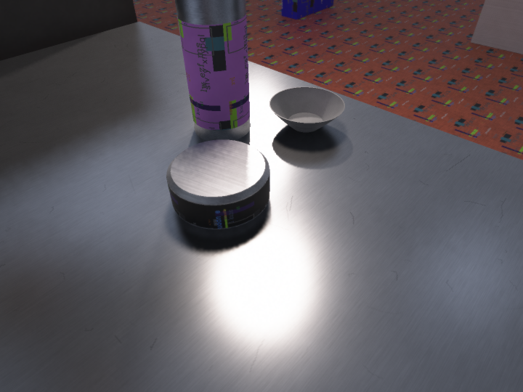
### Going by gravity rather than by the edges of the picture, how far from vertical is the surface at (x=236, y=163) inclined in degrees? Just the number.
90

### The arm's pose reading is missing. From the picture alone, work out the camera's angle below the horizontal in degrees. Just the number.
42

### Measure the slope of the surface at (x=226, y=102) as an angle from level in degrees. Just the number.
90

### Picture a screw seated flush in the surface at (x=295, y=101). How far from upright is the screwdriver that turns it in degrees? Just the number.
46

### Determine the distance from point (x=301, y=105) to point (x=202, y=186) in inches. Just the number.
7.7

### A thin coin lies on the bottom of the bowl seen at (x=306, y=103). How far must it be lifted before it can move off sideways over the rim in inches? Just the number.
0.9

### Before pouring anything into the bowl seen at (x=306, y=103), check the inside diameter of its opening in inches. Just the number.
3.1

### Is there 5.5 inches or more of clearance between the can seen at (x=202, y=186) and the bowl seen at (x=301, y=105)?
No

